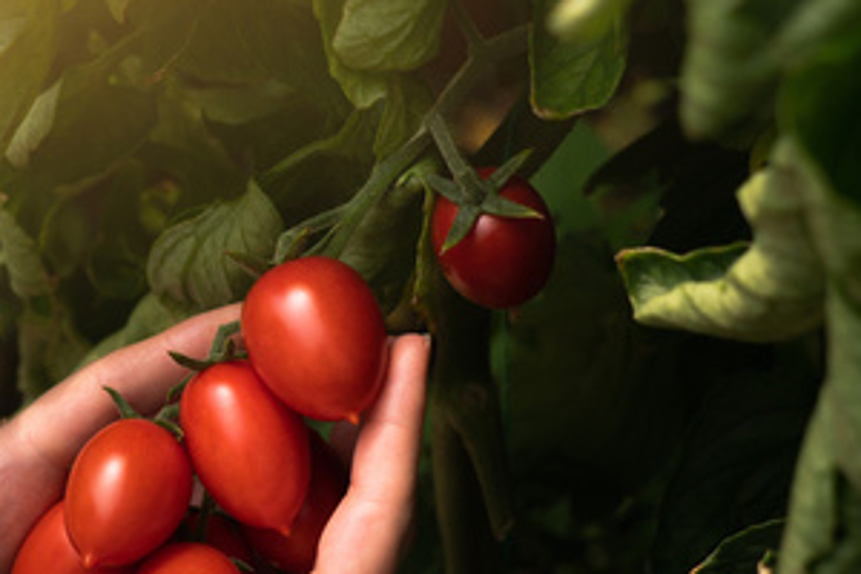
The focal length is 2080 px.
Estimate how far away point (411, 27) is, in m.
0.514
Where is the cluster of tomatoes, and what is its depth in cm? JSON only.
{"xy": [233, 466], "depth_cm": 57.7}
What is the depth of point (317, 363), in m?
0.556
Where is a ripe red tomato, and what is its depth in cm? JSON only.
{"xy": [245, 446], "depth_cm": 57.6}
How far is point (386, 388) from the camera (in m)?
0.586
